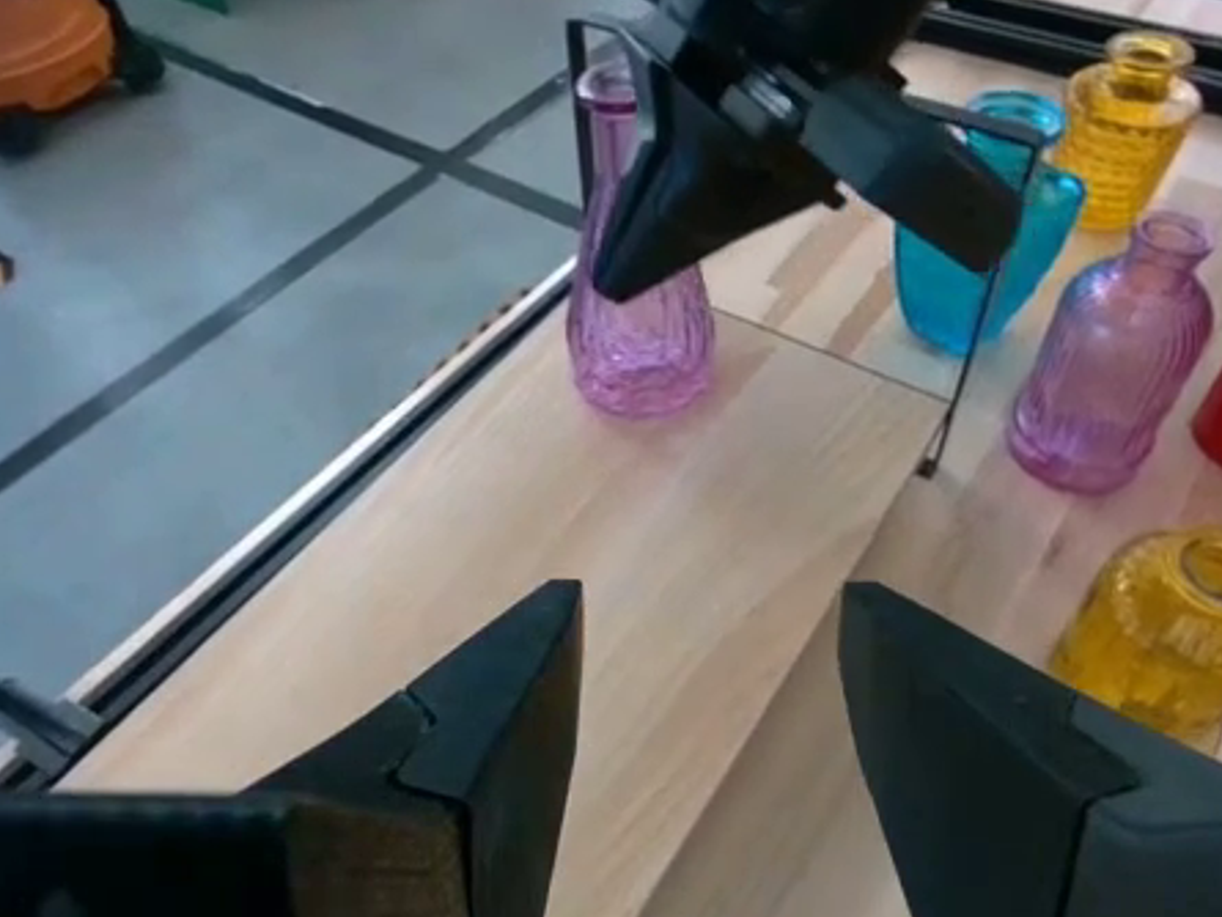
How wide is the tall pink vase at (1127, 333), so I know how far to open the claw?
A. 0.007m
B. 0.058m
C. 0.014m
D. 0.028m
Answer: B
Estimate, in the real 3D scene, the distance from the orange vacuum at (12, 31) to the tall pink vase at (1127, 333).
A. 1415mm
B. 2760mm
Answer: B
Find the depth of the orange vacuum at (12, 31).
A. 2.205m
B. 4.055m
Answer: A
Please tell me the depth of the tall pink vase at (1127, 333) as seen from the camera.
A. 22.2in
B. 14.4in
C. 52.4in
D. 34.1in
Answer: B
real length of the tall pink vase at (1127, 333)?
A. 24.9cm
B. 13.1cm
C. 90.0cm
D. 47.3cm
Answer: B
